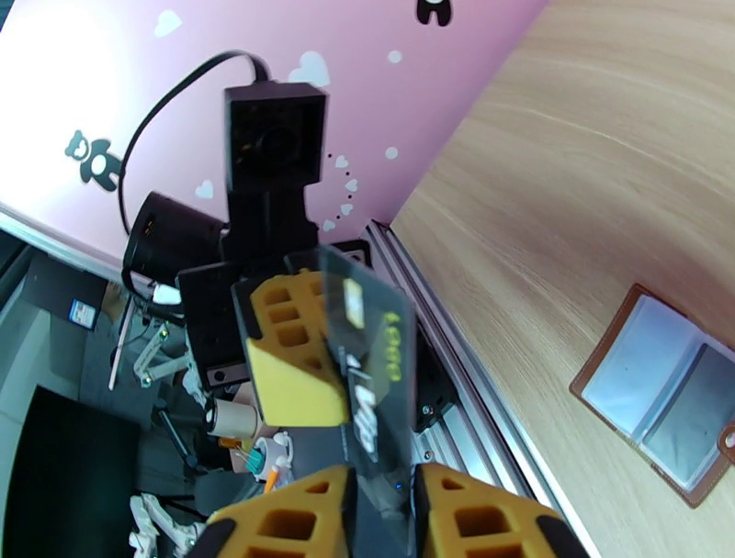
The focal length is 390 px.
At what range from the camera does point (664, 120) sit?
0.27 m

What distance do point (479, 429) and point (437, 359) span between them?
0.10 metres

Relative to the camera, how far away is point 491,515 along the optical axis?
0.227 ft

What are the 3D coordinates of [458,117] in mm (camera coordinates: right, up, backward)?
(138, 311, -645)

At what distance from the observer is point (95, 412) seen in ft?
8.18

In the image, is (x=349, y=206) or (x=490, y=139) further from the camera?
(x=349, y=206)

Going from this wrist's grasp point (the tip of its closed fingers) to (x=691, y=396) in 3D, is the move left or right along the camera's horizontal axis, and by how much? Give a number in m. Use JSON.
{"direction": "right", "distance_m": 0.211}

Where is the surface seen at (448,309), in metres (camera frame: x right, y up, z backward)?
(0.078, -0.025, -0.458)

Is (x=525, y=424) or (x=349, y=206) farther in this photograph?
(x=349, y=206)

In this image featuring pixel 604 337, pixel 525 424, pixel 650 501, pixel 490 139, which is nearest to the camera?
pixel 650 501

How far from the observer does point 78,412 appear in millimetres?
2369

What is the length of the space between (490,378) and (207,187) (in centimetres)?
53.3

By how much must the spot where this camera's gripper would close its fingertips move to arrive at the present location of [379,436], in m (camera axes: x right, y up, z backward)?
(-0.003, 0.012, -0.003)

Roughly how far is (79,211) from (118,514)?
282.0cm

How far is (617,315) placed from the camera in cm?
27.8

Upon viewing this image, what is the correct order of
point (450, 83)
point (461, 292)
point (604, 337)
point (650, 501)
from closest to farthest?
point (650, 501) → point (604, 337) → point (461, 292) → point (450, 83)

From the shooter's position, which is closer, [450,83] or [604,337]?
[604,337]

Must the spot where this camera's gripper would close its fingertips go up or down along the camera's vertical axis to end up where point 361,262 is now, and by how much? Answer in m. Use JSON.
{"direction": "up", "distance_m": 0.063}

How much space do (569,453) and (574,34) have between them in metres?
0.54

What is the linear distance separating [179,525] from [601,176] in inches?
41.68

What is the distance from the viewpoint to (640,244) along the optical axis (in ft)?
0.91

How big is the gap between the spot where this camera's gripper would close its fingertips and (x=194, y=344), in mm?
120

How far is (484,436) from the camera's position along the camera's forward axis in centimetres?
34.8

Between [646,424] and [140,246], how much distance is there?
35.9 cm

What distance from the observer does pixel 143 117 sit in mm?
489

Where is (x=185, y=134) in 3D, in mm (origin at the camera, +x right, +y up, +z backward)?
(-323, 251, -531)

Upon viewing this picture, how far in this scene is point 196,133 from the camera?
1.759 ft
